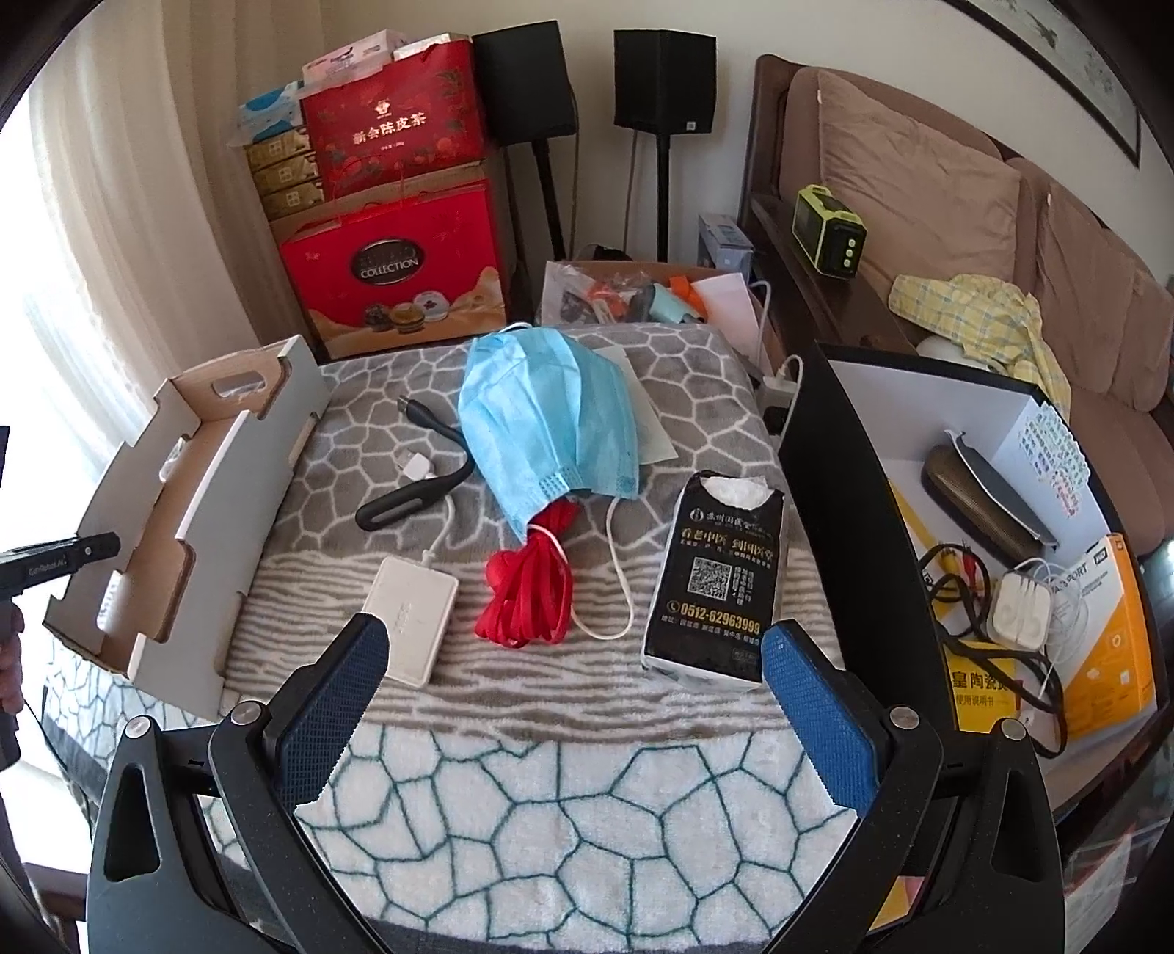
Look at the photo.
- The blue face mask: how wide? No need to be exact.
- 9 cm
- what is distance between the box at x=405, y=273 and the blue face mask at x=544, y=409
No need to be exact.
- 52 cm
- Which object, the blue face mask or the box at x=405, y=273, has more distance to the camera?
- the box
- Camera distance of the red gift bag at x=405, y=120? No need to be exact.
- 46 cm
